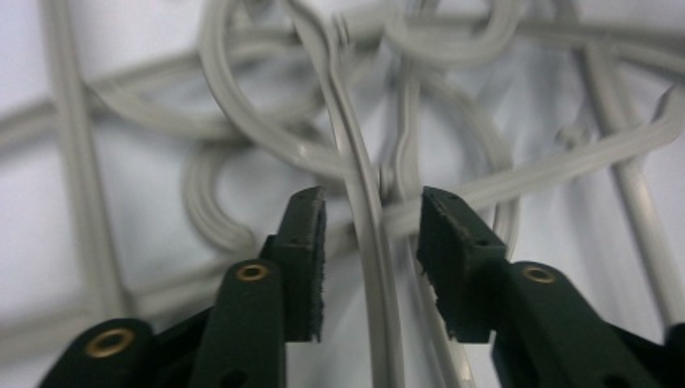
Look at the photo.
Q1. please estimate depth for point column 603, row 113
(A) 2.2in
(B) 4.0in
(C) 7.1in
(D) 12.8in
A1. C

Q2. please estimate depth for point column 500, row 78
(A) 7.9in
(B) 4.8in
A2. A

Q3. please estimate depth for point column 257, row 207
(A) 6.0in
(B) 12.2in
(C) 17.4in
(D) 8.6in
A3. A

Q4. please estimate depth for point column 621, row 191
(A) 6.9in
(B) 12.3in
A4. A

